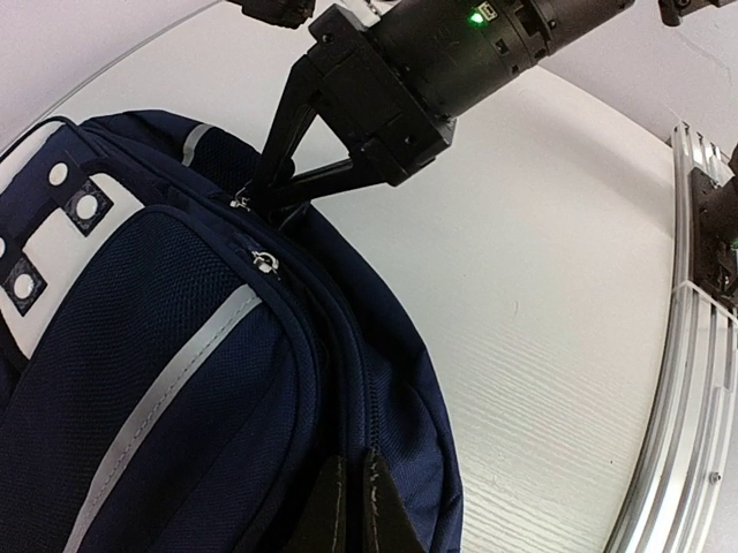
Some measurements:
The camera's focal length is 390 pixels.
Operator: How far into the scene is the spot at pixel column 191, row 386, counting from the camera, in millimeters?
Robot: 118 millimeters
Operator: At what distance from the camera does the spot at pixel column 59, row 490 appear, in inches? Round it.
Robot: 4 inches
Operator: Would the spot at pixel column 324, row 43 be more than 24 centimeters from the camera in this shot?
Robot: no
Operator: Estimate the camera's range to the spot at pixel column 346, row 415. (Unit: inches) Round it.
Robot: 4 inches
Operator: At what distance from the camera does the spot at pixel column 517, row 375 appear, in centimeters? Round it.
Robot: 25 centimeters
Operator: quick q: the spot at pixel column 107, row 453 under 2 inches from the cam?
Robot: no
